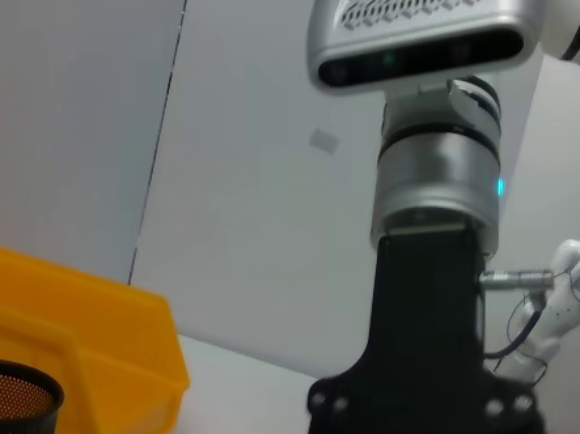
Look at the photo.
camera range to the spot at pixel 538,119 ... 264.0 cm
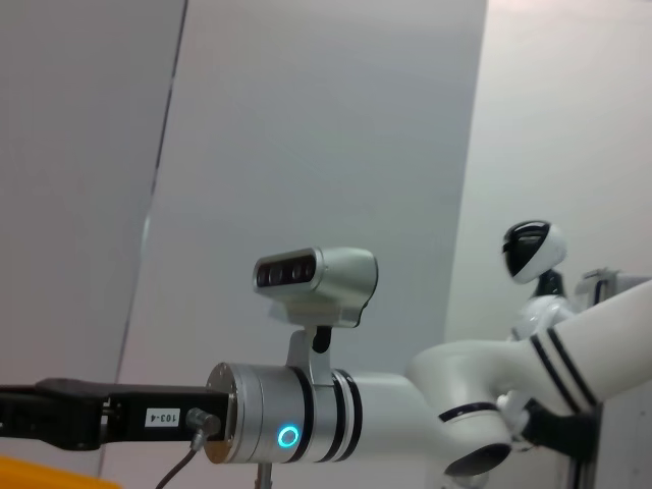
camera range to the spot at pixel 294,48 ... 83.9 cm
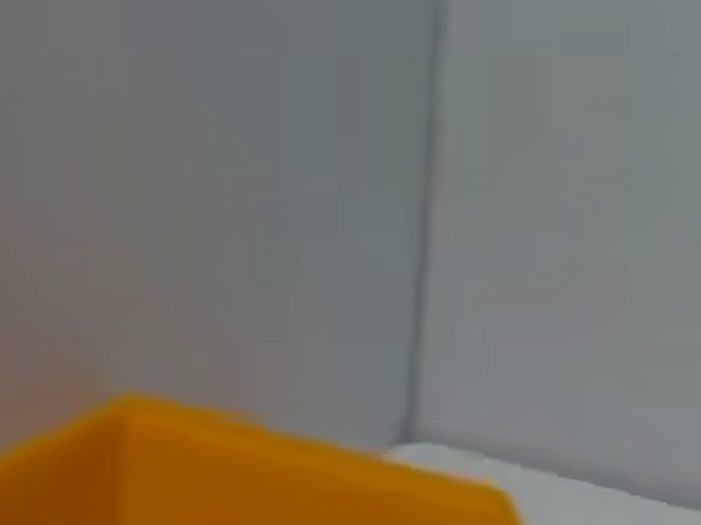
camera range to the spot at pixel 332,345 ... 81.5 cm
